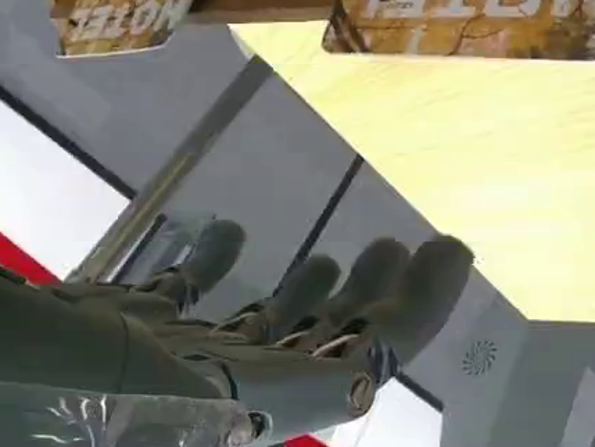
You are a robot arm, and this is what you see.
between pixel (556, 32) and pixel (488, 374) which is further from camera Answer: pixel (488, 374)
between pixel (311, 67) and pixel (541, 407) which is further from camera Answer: pixel (541, 407)
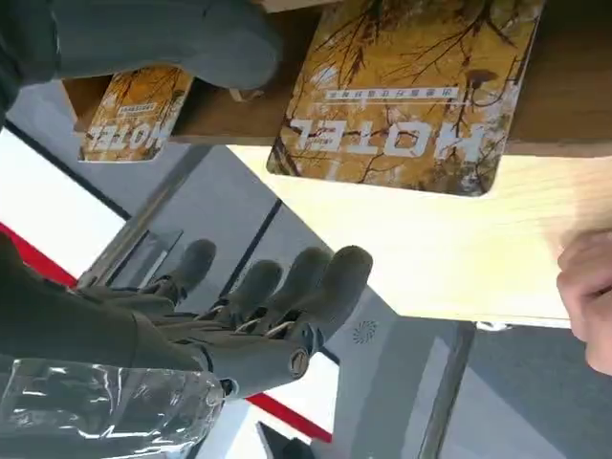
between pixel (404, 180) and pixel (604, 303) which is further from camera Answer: pixel (604, 303)
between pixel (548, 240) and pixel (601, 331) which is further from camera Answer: pixel (548, 240)
